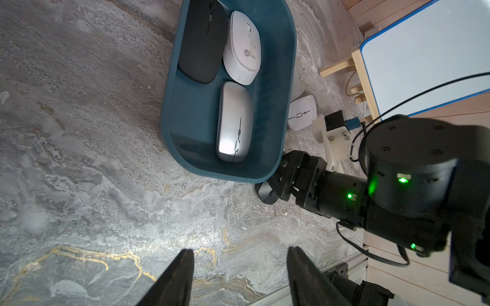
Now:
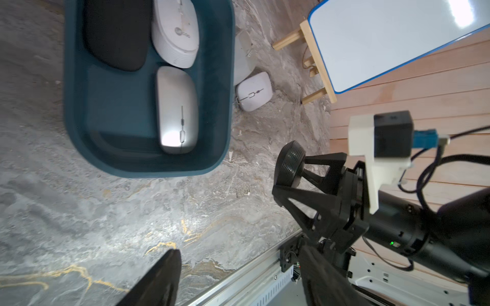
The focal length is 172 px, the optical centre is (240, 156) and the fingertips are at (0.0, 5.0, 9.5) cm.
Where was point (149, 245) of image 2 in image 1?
[192, 247]
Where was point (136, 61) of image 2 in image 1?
[209, 75]
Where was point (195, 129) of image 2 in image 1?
[247, 141]
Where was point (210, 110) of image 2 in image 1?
[262, 125]
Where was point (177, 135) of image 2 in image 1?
[233, 144]
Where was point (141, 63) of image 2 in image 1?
[212, 77]
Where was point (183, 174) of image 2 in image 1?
[236, 179]
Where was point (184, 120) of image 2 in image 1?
[241, 131]
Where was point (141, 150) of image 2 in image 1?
[199, 154]
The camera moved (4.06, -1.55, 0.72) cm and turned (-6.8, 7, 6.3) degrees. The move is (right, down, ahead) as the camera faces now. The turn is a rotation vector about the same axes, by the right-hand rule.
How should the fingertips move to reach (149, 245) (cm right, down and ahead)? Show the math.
Same point in image 1: (192, 247)
Lens distortion: small
Corrected for the turn = (192, 247) rotated by (6.8, -7, -6.3) degrees = (181, 231)
Parallax in x = 181 - 149 = 32 px
Pixels from centre = 181 - 240 = -59 px
Depth = (focal length × move right - pixels from centre × move ahead) / parallax = (172 × 4.06 - (-59) × 0.72) / 32 = (698.32 - (-42.48)) / 32 = 740.8 / 32 = 23.1 cm
Right of the camera ≈ -12.3 cm
Down from the camera ≈ 11.2 cm
From the fingertips = (right, down, depth) - fingertips = (-12.3, 11.2, 23.1) - (0.0, 5.0, 9.5) = (-12.3, 6.2, 13.6) cm
Would the fingertips close on that exact spot? no
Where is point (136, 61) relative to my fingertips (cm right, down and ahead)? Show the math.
Same point in image 1: (209, 75)
Lens distortion: small
Corrected for the turn = (209, 75) rotated by (6.8, -7, -6.3) degrees = (173, 51)
Parallax in x = 173 - 136 = 37 px
Pixels from centre = 173 - 240 = -67 px
Depth = (focal length × move right - pixels from centre × move ahead) / parallax = (172 × 4.06 - (-67) × 0.72) / 37 = (698.32 - (-48.24)) / 37 = 746.56 / 37 = 20.2 cm
Right of the camera ≈ -12.2 cm
Down from the camera ≈ -10.5 cm
From the fingertips = (right, down, depth) - fingertips = (-12.2, -10.5, 20.2) - (0.0, 5.0, 9.5) = (-12.2, -15.5, 10.7) cm
Would the fingertips close on that exact spot? no
